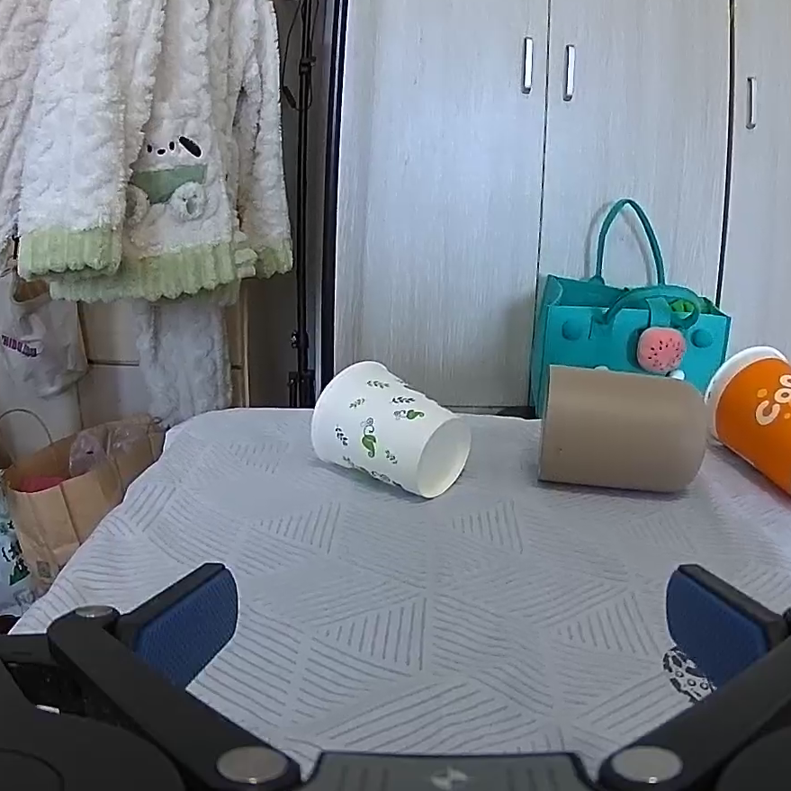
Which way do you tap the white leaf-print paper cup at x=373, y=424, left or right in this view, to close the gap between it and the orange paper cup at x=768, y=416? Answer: Right.
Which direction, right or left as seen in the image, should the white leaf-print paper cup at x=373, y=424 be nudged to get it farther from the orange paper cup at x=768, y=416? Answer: Left.
